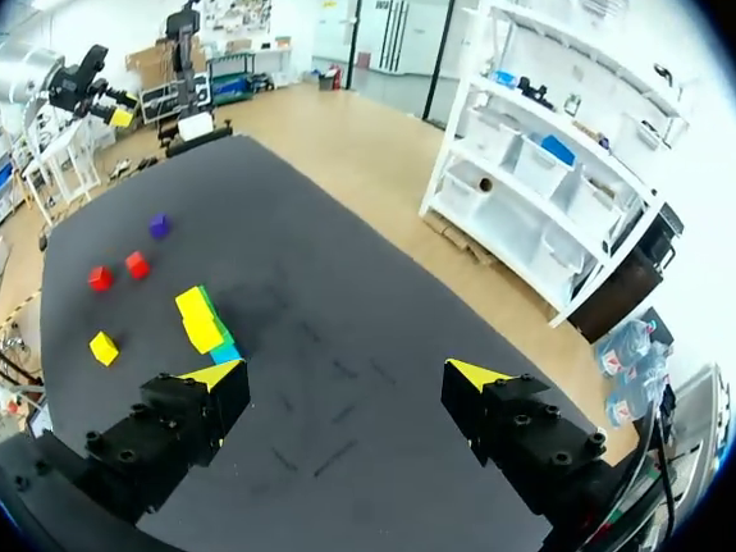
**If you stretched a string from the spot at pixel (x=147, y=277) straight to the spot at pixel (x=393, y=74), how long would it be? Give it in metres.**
~3.787 m

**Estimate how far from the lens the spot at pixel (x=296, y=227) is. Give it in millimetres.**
~460 mm

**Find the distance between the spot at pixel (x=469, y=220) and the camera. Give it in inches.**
~59.4 in

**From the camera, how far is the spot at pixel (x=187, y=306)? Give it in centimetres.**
~23.9 cm

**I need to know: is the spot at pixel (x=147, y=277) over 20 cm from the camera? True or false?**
True

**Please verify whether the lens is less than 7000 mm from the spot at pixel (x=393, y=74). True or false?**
True

